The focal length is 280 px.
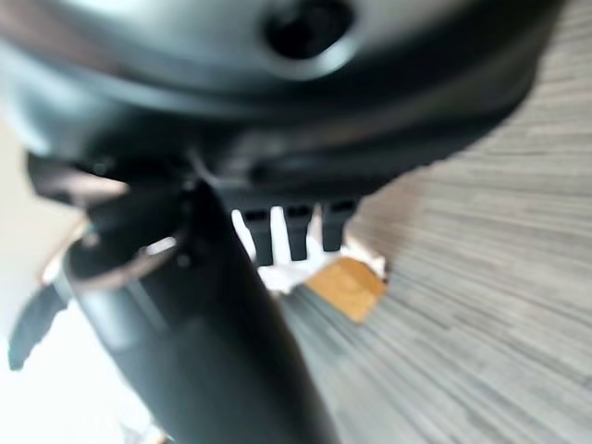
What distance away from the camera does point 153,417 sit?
67 mm

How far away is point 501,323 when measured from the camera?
60.3 centimetres

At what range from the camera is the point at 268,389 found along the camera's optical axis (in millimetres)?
73

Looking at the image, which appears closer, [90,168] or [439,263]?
[90,168]

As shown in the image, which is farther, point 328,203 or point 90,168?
point 328,203

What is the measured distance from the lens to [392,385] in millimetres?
695

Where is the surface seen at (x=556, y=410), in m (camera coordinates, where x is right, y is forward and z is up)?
(0.443, 0.463, -0.303)

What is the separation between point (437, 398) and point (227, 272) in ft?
2.379

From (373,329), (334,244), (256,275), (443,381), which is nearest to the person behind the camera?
(256,275)

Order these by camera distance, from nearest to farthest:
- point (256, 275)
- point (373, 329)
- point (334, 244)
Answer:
point (256, 275)
point (334, 244)
point (373, 329)

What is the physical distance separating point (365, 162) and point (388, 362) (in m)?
0.802

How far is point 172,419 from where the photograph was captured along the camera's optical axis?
0.066 m

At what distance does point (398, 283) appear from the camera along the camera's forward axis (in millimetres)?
860

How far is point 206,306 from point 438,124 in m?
0.062

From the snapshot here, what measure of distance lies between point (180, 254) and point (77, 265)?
2.2 cm

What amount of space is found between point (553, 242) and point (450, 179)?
39.3 centimetres

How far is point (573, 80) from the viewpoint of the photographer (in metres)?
0.808

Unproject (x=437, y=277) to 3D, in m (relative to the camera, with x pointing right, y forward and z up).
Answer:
(0.395, 0.773, -0.128)

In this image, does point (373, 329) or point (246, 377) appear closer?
point (246, 377)

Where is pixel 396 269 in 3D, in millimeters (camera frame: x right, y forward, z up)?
(326, 897, -122)

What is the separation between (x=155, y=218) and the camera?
66 mm

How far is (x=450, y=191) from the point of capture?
914 mm

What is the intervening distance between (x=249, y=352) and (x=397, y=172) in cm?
5.8
